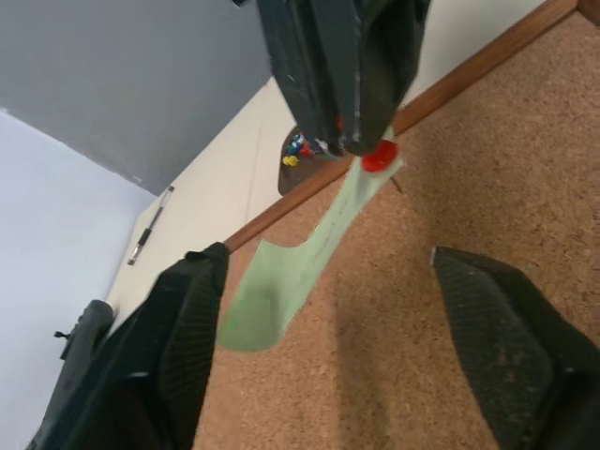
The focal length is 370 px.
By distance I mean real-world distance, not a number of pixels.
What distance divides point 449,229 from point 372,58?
0.339ft

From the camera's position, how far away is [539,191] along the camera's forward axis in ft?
0.42

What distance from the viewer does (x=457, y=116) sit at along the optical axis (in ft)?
0.58

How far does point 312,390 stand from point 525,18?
0.20m

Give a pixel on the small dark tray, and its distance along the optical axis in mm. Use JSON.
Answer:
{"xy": [286, 179], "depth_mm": 288}

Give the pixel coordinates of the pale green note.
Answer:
(292, 282)

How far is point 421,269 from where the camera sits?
14.9 centimetres

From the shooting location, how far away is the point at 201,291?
0.256 feet

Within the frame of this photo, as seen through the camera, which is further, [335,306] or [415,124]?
[415,124]

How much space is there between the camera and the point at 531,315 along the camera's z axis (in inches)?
2.57

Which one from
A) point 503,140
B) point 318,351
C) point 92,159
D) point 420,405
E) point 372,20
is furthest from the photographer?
point 92,159

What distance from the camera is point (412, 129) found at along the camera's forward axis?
19.7 cm

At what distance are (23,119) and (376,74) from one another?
81.9cm

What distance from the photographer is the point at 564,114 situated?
0.13 m

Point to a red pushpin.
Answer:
(380,155)

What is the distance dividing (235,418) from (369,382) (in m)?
0.09

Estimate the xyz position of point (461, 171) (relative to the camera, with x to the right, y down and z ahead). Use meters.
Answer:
(0.069, -0.024, 0.158)

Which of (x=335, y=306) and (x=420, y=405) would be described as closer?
(x=420, y=405)

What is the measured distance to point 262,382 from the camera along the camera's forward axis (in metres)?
0.19

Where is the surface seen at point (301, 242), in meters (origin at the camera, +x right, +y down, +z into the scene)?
(0.001, 0.009, 0.226)
